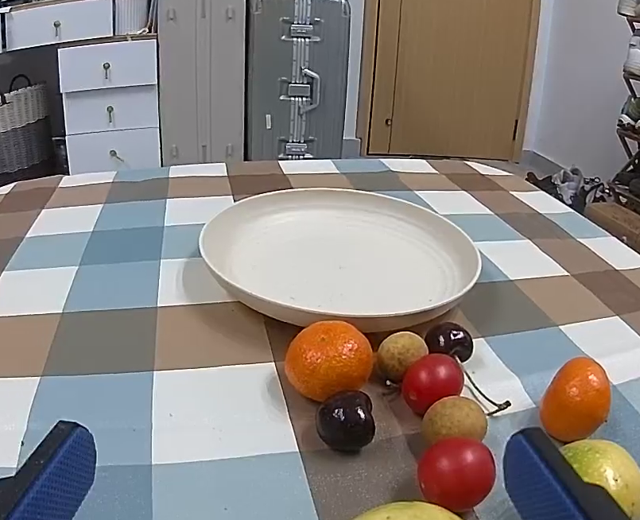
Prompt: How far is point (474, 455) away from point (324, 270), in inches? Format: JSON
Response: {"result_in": 7.7}

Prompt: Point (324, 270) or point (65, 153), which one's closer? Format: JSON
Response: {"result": "point (324, 270)"}

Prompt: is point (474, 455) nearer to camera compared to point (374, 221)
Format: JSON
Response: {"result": true}

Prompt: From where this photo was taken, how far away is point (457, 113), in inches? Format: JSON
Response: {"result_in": 104.0}

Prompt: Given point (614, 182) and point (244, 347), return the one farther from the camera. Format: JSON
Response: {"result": "point (614, 182)"}

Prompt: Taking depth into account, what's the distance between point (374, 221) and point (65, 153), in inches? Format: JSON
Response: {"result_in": 67.3}

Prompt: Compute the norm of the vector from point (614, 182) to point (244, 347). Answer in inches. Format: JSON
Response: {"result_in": 72.3}

